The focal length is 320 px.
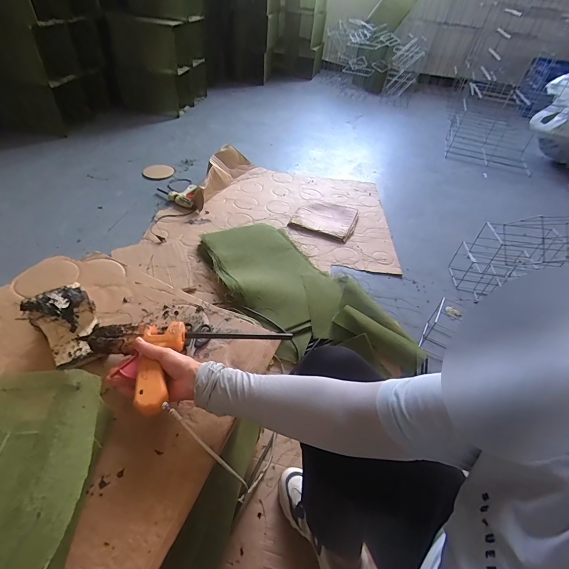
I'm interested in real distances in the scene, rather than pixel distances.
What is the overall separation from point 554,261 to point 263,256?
3.356 ft

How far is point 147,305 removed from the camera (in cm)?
66.3

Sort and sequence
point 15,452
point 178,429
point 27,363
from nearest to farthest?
point 15,452
point 178,429
point 27,363

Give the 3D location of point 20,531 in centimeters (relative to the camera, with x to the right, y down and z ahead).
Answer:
(-24.7, 23.1, 30.0)

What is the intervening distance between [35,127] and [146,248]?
1.35 m

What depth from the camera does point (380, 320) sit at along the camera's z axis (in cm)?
109.9

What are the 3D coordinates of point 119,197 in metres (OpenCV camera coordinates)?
(-0.800, -0.424, 1.556)

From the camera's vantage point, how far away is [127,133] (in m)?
2.00

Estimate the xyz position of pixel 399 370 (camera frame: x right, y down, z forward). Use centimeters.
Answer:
(35.5, 26.7, 99.3)

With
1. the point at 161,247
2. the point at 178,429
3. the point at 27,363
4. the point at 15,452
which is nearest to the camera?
the point at 15,452

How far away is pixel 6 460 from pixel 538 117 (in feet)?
9.64

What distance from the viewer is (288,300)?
109.5 centimetres

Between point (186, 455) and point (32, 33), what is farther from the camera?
point (32, 33)

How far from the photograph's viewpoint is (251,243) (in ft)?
4.25

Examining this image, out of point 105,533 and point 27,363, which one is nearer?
point 105,533

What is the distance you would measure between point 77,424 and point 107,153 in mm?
1906

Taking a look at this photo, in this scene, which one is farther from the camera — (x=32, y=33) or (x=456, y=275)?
(x=32, y=33)

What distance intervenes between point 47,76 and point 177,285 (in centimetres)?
158.0

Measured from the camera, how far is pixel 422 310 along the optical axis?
118.6cm

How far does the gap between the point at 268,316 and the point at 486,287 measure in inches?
35.22

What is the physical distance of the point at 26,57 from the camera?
165.2 centimetres

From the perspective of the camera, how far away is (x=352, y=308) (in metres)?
1.07

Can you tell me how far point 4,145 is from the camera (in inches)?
72.22
